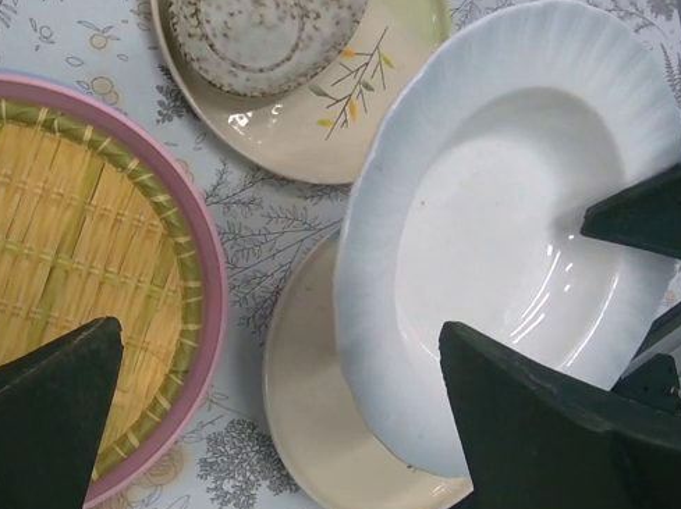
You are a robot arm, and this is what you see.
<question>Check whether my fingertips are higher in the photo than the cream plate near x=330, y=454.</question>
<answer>yes</answer>
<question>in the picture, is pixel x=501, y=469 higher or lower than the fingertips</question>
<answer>lower</answer>
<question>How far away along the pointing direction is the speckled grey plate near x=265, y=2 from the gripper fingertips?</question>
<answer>24.4 cm</answer>
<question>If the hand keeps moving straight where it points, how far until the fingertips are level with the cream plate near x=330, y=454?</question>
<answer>4.4 cm</answer>
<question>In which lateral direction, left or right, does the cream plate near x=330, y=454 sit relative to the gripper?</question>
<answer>right</answer>
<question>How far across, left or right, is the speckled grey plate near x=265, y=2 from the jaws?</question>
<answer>left 1.1 cm</answer>
